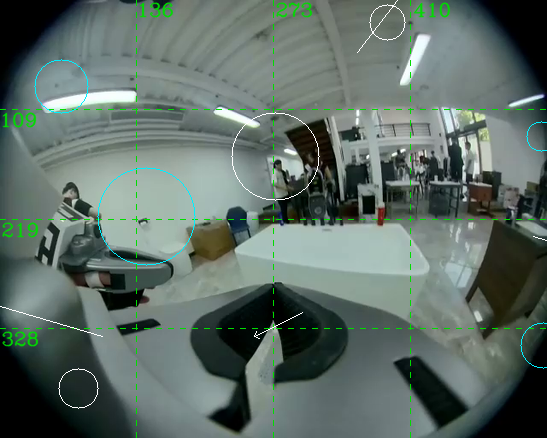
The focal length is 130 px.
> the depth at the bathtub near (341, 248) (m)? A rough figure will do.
0.8
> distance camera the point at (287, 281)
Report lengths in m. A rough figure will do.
0.9
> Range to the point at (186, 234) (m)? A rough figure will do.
2.3
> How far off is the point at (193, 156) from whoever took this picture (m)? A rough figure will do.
2.3
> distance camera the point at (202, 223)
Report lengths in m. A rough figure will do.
2.3
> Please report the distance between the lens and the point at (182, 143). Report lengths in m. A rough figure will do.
2.0
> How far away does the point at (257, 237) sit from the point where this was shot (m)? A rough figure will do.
1.3
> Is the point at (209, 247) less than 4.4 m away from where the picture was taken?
yes
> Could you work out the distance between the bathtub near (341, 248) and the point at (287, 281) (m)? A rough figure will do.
0.4
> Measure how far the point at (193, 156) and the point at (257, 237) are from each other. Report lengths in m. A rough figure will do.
2.4
